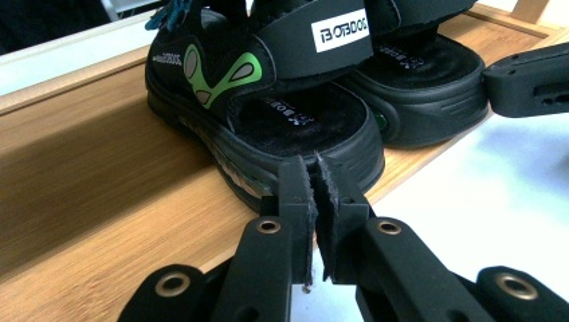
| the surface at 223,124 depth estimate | 13.0 cm. |
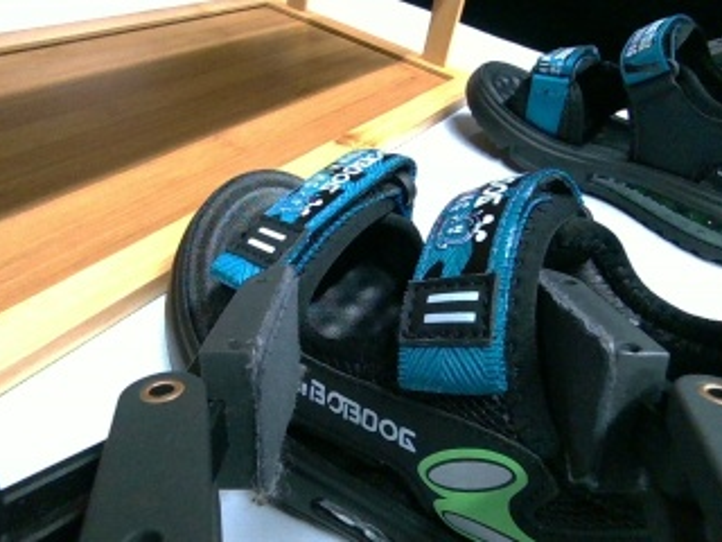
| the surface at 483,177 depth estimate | 27.5 cm. |
